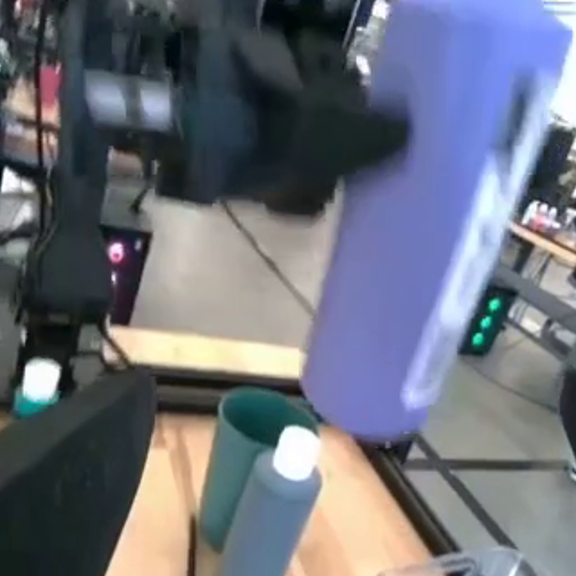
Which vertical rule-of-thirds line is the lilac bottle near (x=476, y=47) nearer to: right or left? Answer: right
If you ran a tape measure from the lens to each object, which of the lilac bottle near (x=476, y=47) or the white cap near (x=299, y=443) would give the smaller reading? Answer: the lilac bottle
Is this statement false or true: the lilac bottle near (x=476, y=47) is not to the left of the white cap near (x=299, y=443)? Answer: true
